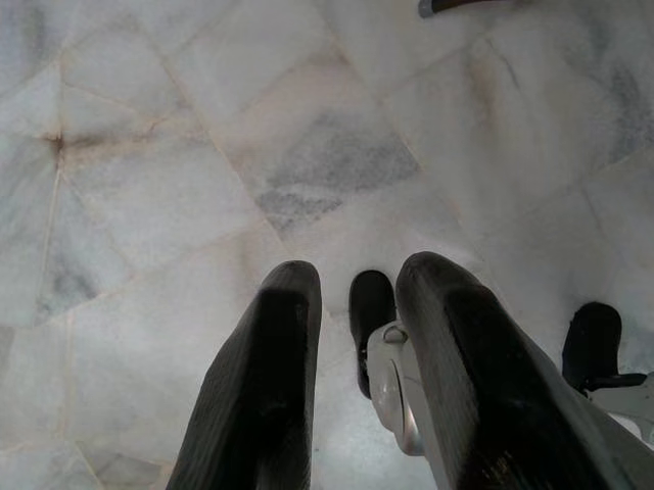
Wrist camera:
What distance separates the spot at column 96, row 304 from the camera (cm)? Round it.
about 69 cm

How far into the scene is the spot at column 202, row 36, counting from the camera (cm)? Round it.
about 69 cm

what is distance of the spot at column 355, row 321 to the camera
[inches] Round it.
about 25 in

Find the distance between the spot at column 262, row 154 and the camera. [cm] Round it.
about 68 cm

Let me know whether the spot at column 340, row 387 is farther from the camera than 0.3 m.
yes

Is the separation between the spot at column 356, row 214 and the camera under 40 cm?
no

